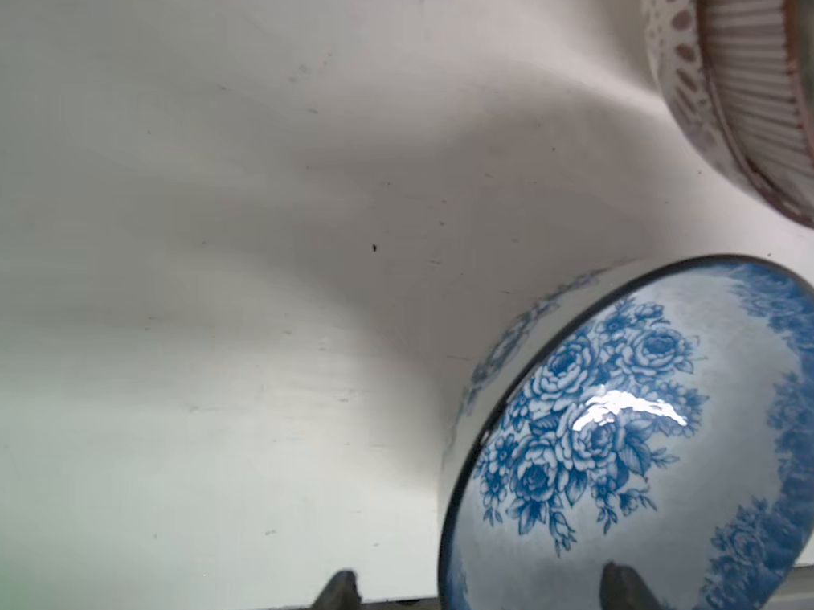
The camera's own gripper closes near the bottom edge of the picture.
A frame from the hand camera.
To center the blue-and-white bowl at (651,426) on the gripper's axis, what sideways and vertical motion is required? 5.4 centimetres to the right, then 3.3 centimetres down
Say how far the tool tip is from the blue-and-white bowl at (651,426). about 10.2 centimetres
